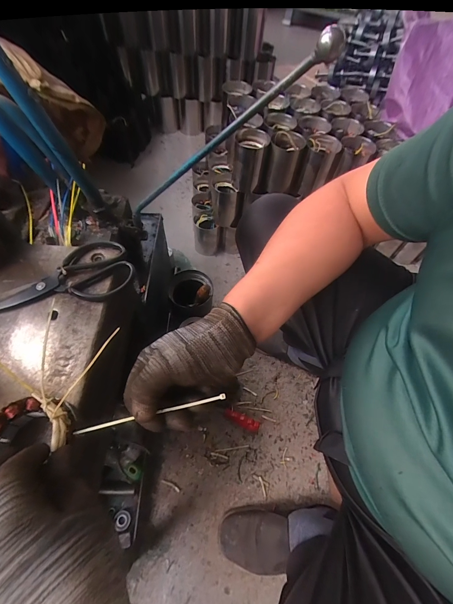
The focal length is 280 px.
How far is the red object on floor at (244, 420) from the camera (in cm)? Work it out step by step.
Opposite edges: (224, 410), (258, 429)
Actual size: about 9.9 cm
Apparent size = sqrt((258 - 224)^2 + (429 - 410)^2) = 39 px
Distance from the camera = focal length * actual size / apparent size = 280 * 9.9 / 39 = 71.1 cm
